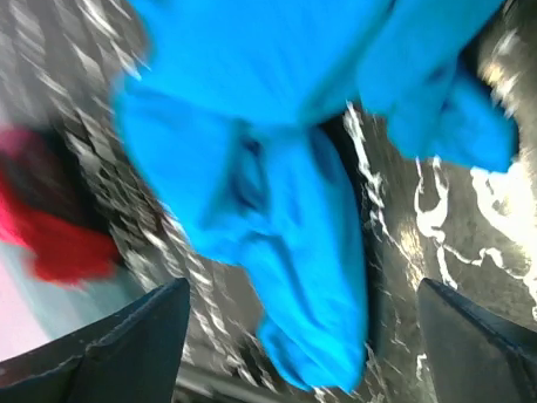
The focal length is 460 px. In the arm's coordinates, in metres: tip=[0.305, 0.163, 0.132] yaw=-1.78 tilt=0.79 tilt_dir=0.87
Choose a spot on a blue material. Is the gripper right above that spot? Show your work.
Blue material: at (204, 108)
Going straight down, the gripper lands at: (467, 176)
Offset right in the picture ≈ -0.116 m
Offset up in the picture ≈ 0.028 m
Picture right, in the arm's axes = (cos(yaw), sin(yaw)) = (cos(-1.78), sin(-1.78)) = (-0.208, -0.978)
Picture up, in the arm's axes = (-sin(yaw), cos(yaw)) = (0.978, -0.208)
Move = offset right × picture right + offset up × picture up = -0.116 × (-0.208, -0.978) + 0.028 × (0.978, -0.208) = (0.052, 0.108) m
Target = tip + move = (0.305, 0.163) + (0.052, 0.108) = (0.357, 0.271) m
Distance to move = √(0.052² + 0.108²) = 0.120 m
Lined up (within 0.02 m)? 0.120 ≥ 0.02, so no
